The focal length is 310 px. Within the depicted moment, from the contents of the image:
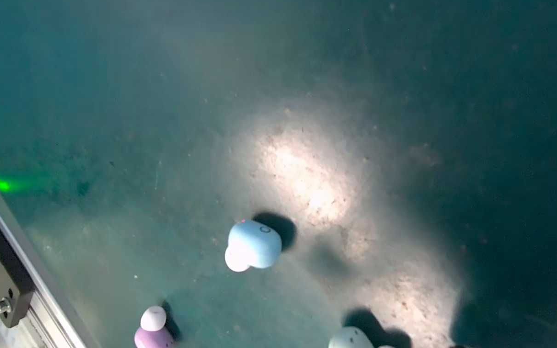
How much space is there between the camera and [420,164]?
3.61 inches

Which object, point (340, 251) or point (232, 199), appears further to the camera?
point (232, 199)

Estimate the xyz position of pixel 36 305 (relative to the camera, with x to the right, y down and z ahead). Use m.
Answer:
(-0.198, 0.102, 0.275)

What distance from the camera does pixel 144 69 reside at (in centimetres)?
15.1

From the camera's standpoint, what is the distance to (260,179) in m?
0.126

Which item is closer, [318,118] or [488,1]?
[488,1]

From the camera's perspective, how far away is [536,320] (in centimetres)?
8.0

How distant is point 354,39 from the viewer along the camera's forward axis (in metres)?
0.097

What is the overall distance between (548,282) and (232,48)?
12.6 cm

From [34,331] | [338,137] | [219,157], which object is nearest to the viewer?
[338,137]

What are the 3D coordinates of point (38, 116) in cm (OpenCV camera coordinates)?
(-14.5, -3.1, 21.0)

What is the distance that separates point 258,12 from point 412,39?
5.5cm

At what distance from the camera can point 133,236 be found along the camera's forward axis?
18.1cm

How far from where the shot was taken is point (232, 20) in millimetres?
120

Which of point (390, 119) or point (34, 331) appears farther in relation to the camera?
point (34, 331)

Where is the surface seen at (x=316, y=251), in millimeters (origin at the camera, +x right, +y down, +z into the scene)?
(15, 28, 118)

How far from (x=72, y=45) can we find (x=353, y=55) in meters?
0.153

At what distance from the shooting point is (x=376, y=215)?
0.102 metres

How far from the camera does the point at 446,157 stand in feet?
0.287

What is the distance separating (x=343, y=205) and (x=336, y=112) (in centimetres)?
3.0

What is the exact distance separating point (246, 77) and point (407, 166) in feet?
0.219

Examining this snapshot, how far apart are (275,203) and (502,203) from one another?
78 mm

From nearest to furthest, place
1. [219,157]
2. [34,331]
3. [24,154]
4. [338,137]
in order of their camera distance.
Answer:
[338,137]
[219,157]
[24,154]
[34,331]
